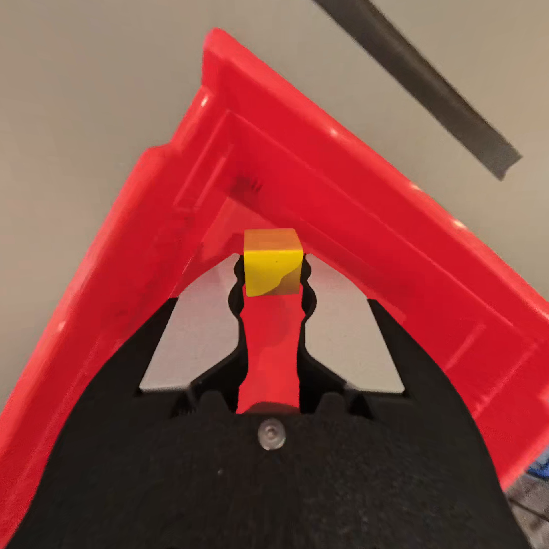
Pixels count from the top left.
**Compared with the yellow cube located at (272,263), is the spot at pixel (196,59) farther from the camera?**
Yes.

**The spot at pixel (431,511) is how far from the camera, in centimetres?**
4.0 cm.

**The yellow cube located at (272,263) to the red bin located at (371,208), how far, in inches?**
2.1 in.

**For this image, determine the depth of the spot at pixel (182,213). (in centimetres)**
10.1 cm.

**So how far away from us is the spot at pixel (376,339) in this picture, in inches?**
3.0 in.

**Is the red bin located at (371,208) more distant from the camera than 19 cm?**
No.

